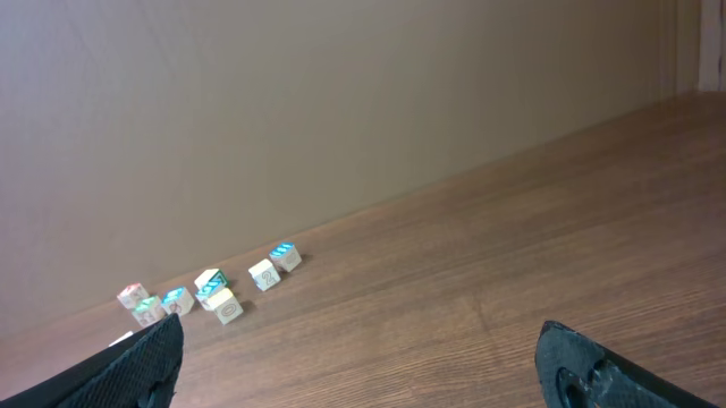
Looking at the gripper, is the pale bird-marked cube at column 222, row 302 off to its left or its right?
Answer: left
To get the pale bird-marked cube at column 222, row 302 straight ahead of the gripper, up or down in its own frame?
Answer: down
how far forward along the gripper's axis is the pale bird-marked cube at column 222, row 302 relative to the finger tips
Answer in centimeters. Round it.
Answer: about 31 cm
